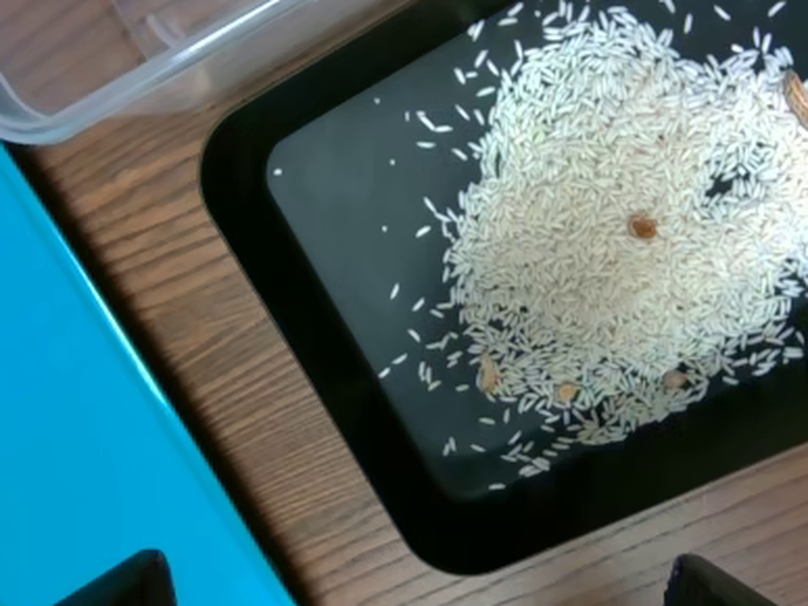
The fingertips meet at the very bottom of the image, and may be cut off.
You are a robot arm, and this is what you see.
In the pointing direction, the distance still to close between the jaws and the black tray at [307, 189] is 0.190 meters.
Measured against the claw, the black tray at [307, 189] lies left.
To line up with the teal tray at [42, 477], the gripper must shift left.
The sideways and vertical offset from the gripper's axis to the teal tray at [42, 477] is 0.170 meters to the left and 0.111 meters down.
